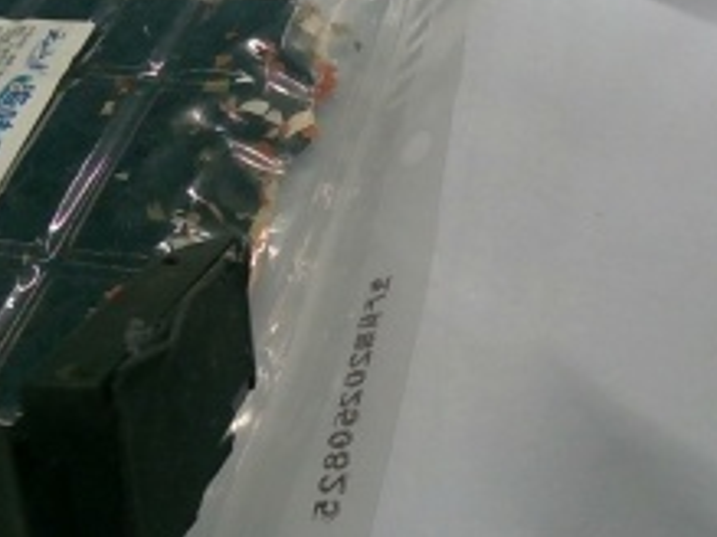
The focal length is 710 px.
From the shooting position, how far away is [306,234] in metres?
0.177

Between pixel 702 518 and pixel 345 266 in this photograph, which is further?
pixel 345 266

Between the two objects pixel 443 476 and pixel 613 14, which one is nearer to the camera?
pixel 443 476

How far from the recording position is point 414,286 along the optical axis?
0.163 m

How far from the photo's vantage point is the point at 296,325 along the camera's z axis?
16.5 cm

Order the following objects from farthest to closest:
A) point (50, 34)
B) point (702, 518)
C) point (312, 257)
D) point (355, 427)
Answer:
1. point (50, 34)
2. point (312, 257)
3. point (355, 427)
4. point (702, 518)

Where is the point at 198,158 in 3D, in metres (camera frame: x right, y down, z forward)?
(-0.036, -0.026, 0.171)

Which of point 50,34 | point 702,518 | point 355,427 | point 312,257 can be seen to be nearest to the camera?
point 702,518

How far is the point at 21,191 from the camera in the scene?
0.175 metres

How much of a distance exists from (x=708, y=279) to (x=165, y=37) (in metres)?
0.150

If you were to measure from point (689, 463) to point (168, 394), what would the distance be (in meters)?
0.102

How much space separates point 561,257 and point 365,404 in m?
0.055

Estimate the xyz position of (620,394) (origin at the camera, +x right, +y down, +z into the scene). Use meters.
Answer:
(0.053, 0.026, 0.140)

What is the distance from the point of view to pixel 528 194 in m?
0.168

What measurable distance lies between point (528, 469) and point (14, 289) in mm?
113

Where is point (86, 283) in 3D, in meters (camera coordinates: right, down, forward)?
(-0.056, 0.003, 0.159)

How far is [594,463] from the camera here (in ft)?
0.444

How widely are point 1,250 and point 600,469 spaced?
0.136 meters

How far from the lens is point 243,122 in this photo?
177 mm

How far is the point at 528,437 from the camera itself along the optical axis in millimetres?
141

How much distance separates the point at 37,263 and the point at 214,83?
0.059 m

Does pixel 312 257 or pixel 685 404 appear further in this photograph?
pixel 312 257

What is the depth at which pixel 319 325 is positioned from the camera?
6.43 inches
